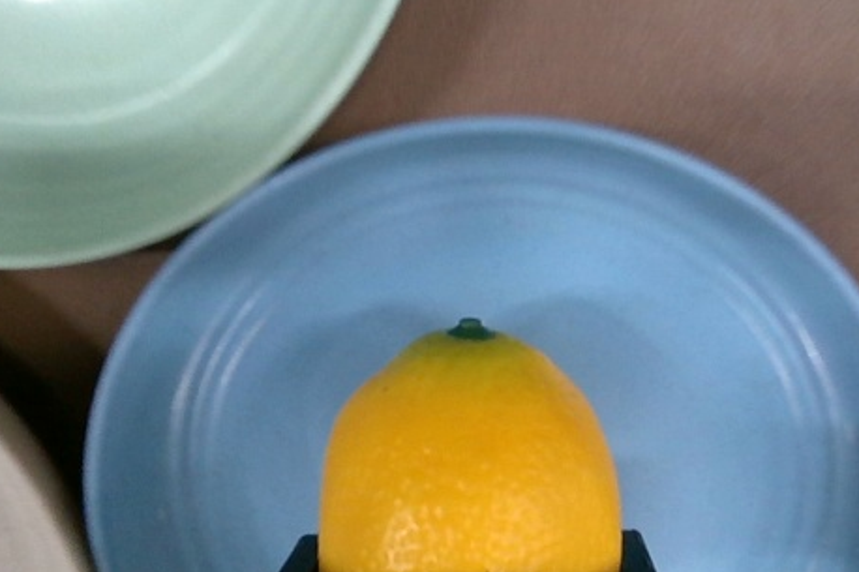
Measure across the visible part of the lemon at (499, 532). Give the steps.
Physical size ≈ 5.7 cm
Opposite edges: (319, 532), (619, 532)
Size in the image = 619 − 319 = 300 px
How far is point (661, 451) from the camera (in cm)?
18.5
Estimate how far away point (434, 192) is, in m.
0.161
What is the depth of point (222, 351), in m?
0.172
